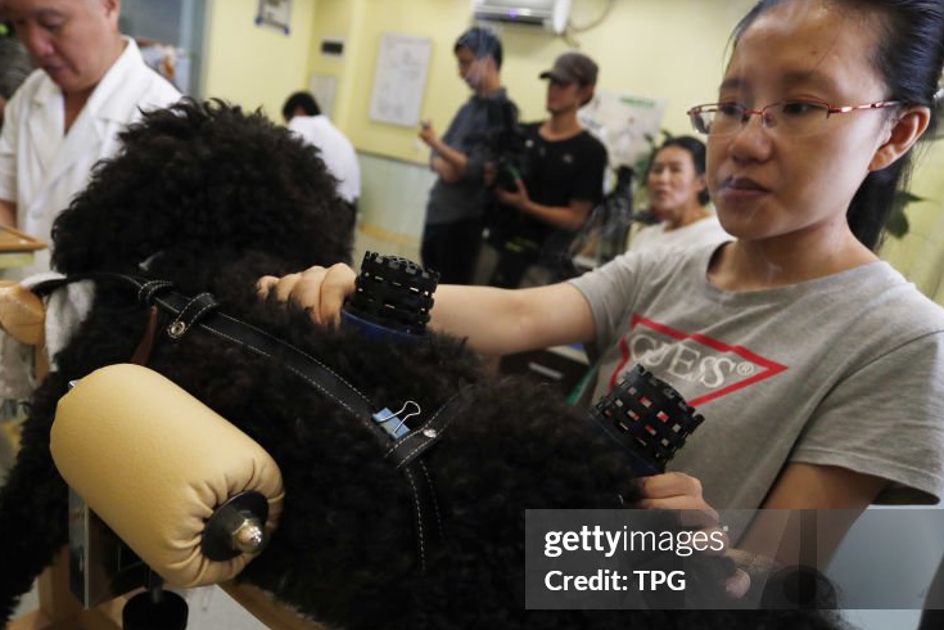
Query: From the camera, how far is the eyeglasses?
Result: 17.9 inches
Query: what depth is point (766, 378) at
Result: 21.0 inches
Query: Between point (624, 466) and point (536, 90), which is nearer the lens?
Result: Point (624, 466)
Query: In this picture, how far from the camera is point (22, 313)?
Result: 27.2 inches
